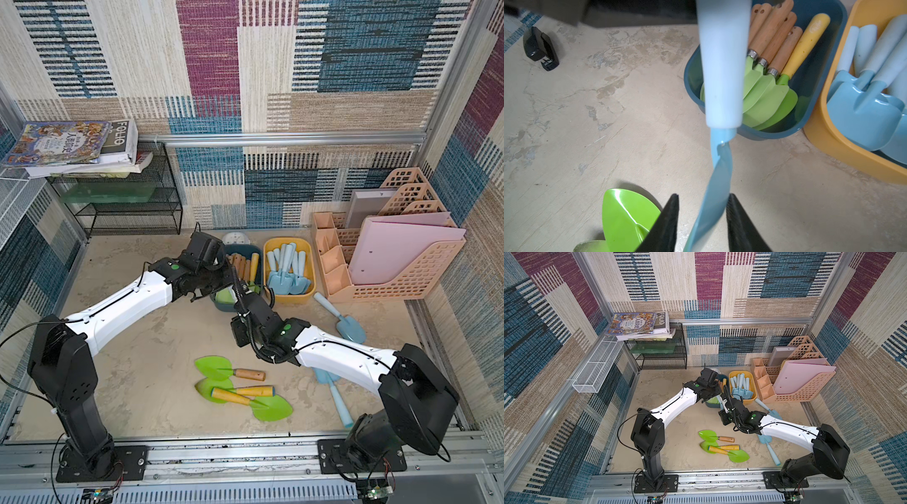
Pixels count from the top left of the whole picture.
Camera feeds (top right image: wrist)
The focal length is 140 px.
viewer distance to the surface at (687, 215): 20.2 centimeters
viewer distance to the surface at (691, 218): 20.0 centimeters
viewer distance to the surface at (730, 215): 8.6 centimeters
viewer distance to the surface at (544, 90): 30.3 centimeters
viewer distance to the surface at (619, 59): 31.3 centimeters
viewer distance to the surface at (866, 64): 20.5 centimeters
